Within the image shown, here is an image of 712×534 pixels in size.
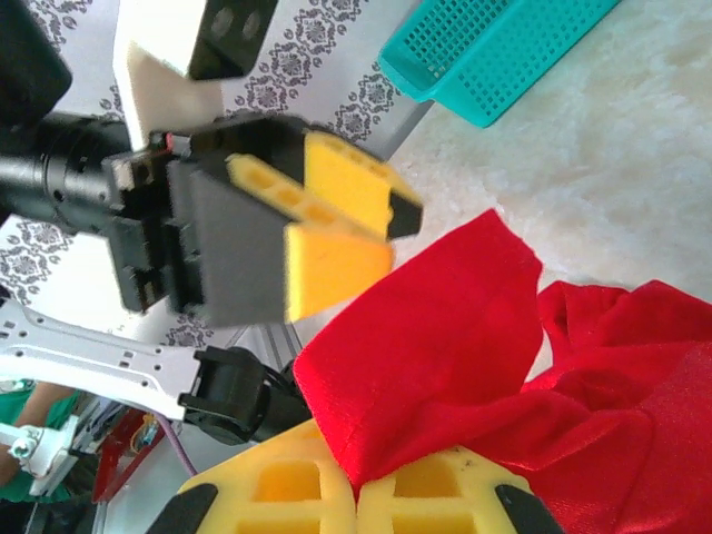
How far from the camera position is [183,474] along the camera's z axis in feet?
2.23

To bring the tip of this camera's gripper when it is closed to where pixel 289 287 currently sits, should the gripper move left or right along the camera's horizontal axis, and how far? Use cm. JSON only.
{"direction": "left", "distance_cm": 2.2}

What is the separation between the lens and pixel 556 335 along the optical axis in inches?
12.52

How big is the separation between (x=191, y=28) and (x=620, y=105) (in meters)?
0.42

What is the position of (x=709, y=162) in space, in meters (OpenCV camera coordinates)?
(0.268, -0.083, 0.329)

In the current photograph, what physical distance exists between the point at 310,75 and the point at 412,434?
26.91 inches

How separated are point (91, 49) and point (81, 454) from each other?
1054mm

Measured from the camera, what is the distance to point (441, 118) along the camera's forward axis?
660mm

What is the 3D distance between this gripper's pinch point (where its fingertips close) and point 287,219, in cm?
6.7

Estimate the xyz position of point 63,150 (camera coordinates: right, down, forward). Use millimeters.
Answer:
(-126, -52, 186)

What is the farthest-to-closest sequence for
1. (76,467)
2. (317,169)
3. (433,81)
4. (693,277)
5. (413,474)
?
(76,467), (433,81), (693,277), (317,169), (413,474)

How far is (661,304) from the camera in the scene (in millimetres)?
250

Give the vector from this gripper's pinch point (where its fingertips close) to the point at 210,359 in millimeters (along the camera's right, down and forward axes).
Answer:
(-149, 55, 353)

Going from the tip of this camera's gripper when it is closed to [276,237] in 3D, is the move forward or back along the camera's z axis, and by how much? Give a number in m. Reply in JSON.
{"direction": "forward", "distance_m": 0.039}

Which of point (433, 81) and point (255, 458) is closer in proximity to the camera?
point (255, 458)

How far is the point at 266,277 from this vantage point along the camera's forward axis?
140 mm

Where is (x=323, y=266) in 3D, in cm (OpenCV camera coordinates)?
(-1.0, -0.2, 13.8)

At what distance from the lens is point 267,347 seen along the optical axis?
0.69 metres

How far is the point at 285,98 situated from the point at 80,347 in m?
0.45

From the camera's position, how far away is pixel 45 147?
188mm

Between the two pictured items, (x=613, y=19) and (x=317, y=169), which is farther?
(x=613, y=19)

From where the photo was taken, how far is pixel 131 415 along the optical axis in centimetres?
86.7

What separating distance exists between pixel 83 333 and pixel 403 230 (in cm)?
37.0

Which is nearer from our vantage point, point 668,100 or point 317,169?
point 317,169

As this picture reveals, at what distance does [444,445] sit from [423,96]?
491mm

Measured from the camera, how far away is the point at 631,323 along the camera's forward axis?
0.26 m

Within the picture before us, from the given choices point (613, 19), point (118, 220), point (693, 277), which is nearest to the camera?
point (118, 220)
